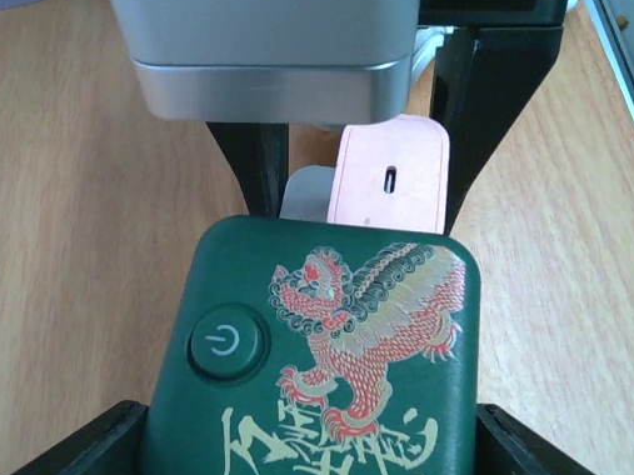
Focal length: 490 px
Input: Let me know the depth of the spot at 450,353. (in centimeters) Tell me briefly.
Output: Along the camera's viewing axis, the spot at 450,353 is 8.2 centimeters out.
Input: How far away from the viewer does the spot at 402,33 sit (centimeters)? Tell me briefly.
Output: Looking through the camera, the spot at 402,33 is about 6.4 centimeters away.
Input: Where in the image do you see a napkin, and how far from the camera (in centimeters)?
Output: The camera can't see the napkin from here.
